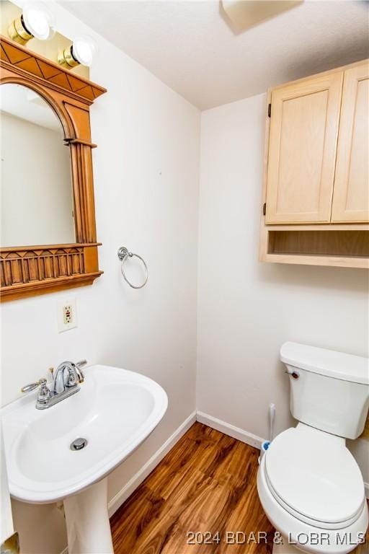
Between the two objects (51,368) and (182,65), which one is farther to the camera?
(182,65)

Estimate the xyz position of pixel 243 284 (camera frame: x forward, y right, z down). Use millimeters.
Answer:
(1784, 396, 50)

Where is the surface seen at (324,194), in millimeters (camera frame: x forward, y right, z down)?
(1214, 635, -374)

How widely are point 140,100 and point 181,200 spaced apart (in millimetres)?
583

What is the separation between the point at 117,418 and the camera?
1092 millimetres

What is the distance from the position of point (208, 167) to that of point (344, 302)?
3.93 ft

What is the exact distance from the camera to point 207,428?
2070 mm

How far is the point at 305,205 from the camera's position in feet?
4.17

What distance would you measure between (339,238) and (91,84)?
4.46ft

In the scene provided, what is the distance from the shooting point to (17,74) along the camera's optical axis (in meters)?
0.87

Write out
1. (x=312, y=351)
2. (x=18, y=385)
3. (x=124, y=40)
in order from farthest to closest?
(x=312, y=351)
(x=124, y=40)
(x=18, y=385)

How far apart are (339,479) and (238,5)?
73.6 inches

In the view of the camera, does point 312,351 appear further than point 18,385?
Yes

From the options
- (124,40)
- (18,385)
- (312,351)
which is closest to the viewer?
(18,385)

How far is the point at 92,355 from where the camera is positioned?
1250mm

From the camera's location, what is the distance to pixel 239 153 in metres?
1.70

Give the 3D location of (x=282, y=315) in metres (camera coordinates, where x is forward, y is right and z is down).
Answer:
(1.66, 0.61, 0.24)

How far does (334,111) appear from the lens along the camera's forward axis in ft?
3.80

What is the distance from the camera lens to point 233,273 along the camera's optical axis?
182 cm

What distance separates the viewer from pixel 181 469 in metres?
1.71

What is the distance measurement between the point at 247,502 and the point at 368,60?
219 centimetres

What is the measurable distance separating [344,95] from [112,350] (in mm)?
1552

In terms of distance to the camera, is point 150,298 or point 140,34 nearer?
point 140,34
